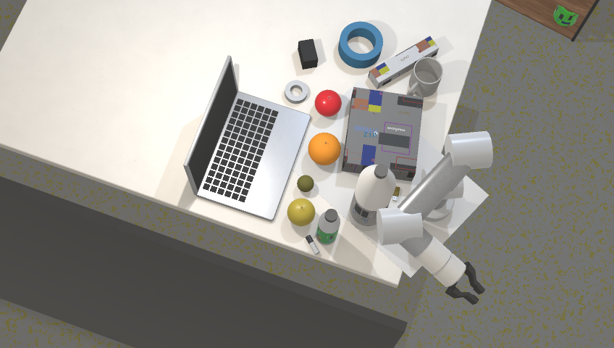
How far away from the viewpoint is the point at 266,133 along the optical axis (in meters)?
2.700

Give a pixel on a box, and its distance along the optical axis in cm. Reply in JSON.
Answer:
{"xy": [383, 132], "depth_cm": 266.8}

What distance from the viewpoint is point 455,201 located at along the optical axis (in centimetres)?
267.9

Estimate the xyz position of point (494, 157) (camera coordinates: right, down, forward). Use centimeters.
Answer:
(63.5, -5.5, 356.8)

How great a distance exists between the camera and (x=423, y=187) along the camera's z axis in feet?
7.356

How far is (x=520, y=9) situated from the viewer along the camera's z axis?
3.770 metres

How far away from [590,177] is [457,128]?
476 mm

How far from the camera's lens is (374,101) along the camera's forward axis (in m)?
2.697

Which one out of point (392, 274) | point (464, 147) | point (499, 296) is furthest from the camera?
point (499, 296)

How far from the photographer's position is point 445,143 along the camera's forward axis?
228.4 cm

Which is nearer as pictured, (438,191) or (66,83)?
(438,191)

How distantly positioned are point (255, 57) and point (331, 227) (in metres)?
0.555

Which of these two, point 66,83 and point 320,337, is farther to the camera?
point 66,83

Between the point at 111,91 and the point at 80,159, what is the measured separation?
0.202m

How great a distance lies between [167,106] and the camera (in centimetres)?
272.5

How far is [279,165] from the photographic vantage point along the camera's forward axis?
2.673 meters

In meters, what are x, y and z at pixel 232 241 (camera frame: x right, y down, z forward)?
(-0.242, 0.218, 3.408)

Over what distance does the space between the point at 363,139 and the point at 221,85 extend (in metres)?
0.386
